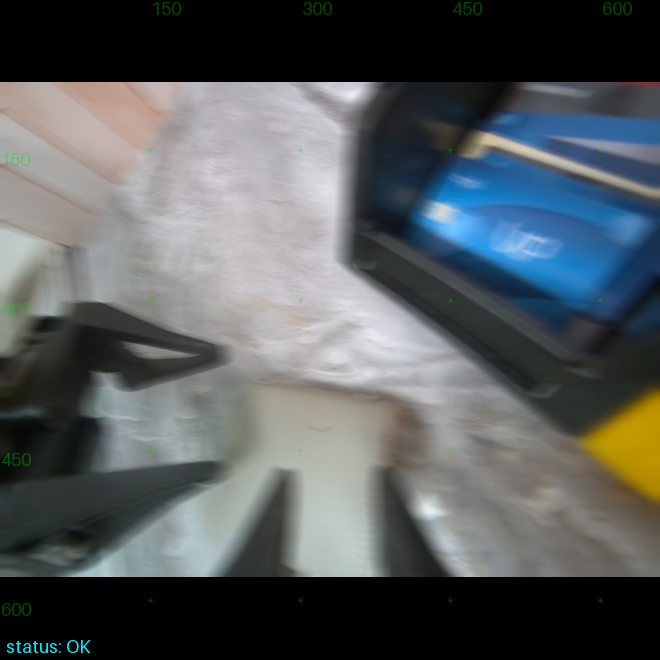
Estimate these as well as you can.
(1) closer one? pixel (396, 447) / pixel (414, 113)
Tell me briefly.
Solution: Comparing how far pixel (396, 447) and pixel (414, 113) are from the camera, the nearer is pixel (414, 113).
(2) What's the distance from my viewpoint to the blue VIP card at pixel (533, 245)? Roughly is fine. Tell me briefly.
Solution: The range from the camera to the blue VIP card at pixel (533, 245) is 0.12 meters.
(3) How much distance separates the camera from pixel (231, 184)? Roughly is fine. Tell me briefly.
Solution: The depth of pixel (231, 184) is 0.28 meters.
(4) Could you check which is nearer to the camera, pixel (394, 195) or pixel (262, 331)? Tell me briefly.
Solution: Comparing how far pixel (394, 195) and pixel (262, 331) are from the camera, the nearer is pixel (394, 195).
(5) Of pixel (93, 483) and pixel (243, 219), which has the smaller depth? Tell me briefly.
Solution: Between pixel (243, 219) and pixel (93, 483), the nearer to the camera turns out to be pixel (93, 483).
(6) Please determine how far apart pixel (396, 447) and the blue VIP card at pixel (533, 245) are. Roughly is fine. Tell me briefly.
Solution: The estimated distance from the blue VIP card at pixel (533, 245) to pixel (396, 447) is 0.11 meters.
